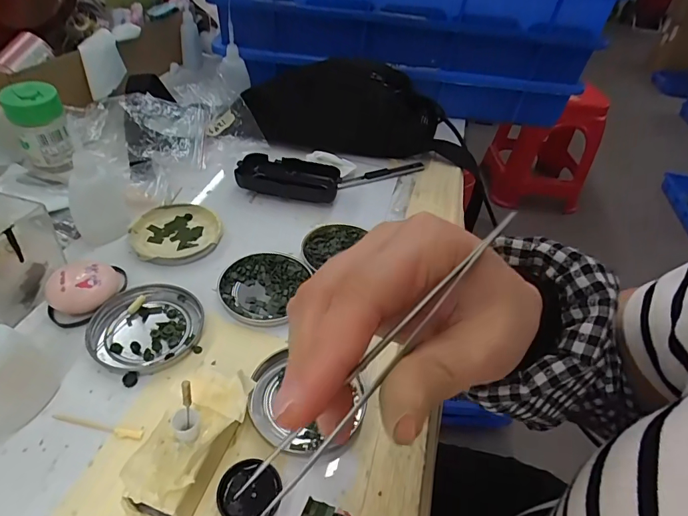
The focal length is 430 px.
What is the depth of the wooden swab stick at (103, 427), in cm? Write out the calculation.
Edge pixels: (53, 417), (143, 435)
Actual span ~ 5.7 cm
Span in the image = sqrt((143 - 53)**2 + (435 - 417)**2) = 92 px
Distance from the camera = focal length * actual span / span in the image = 430 * 5.7 / 92 = 26.6 cm
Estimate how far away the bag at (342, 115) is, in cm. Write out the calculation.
Edge pixels: (241, 93), (439, 119)
Actual span ~ 26.0 cm
Span in the image = sqrt((439 - 241)**2 + (119 - 93)**2) = 200 px
Distance from the camera = focal length * actual span / span in the image = 430 * 26.0 / 200 = 55.9 cm
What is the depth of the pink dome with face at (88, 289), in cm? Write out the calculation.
Edge pixels: (44, 287), (126, 287)
Actual span ~ 6.3 cm
Span in the image = 126 - 44 = 82 px
Distance from the camera = focal length * actual span / span in the image = 430 * 6.3 / 82 = 33.0 cm
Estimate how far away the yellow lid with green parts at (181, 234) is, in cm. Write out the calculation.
Edge pixels: (129, 241), (222, 227)
Actual span ~ 8.8 cm
Span in the image = sqrt((222 - 129)**2 + (241 - 227)**2) = 94 px
Distance from the camera = focal length * actual span / span in the image = 430 * 8.8 / 94 = 40.3 cm
